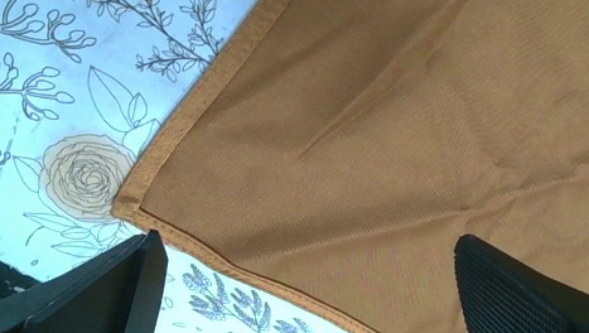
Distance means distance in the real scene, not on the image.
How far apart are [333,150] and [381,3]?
57mm

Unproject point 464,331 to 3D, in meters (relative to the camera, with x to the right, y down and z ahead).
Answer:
(0.085, 0.082, 0.265)

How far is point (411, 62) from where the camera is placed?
19.4cm

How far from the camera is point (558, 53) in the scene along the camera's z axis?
0.198 metres

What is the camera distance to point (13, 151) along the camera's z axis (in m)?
0.198

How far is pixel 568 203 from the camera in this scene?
0.232 metres

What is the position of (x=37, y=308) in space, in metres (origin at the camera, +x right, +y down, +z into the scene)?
(-0.043, 0.024, 0.091)

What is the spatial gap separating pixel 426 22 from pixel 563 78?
0.061 metres

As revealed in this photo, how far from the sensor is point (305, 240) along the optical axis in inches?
8.99

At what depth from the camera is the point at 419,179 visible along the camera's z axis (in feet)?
0.719

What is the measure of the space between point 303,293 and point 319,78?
101 millimetres

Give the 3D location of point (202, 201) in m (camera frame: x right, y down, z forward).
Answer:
(-0.036, 0.014, 0.215)

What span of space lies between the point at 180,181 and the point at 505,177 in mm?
132

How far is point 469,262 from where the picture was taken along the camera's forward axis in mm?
132

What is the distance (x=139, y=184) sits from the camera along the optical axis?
0.684 feet

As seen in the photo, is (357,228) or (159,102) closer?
(159,102)

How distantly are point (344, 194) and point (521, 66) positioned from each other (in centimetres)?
8.3

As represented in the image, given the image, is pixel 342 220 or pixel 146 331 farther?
pixel 342 220

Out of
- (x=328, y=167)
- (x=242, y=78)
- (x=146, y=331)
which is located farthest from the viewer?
(x=328, y=167)

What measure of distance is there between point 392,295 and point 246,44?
0.134m

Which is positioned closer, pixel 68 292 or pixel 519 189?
pixel 68 292

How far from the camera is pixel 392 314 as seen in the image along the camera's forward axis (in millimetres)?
255

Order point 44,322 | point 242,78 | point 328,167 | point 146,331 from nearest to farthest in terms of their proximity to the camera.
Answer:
point 44,322, point 146,331, point 242,78, point 328,167
